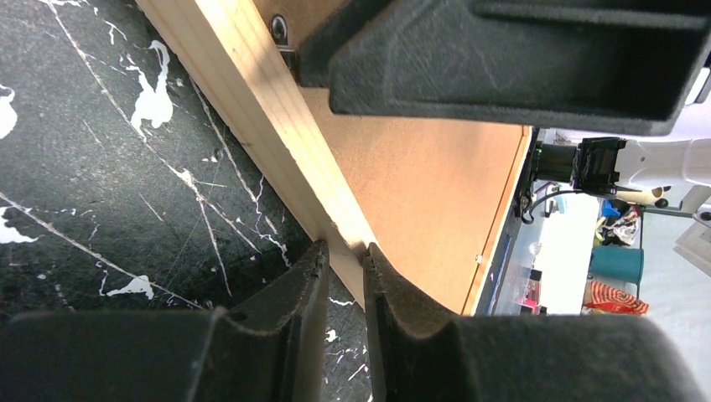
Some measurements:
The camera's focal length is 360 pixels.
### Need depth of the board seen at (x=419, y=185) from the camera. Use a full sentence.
Measured from the camera, the board seen at (x=419, y=185) is 21.4 centimetres away.

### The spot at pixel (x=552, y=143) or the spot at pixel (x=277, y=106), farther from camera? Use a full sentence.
From the camera's viewpoint, the farther of the spot at pixel (x=552, y=143) and the spot at pixel (x=277, y=106) is the spot at pixel (x=552, y=143).

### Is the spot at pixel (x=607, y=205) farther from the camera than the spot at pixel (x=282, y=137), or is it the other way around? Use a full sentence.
When the spot at pixel (x=607, y=205) and the spot at pixel (x=282, y=137) are compared by camera distance, the farther is the spot at pixel (x=607, y=205).

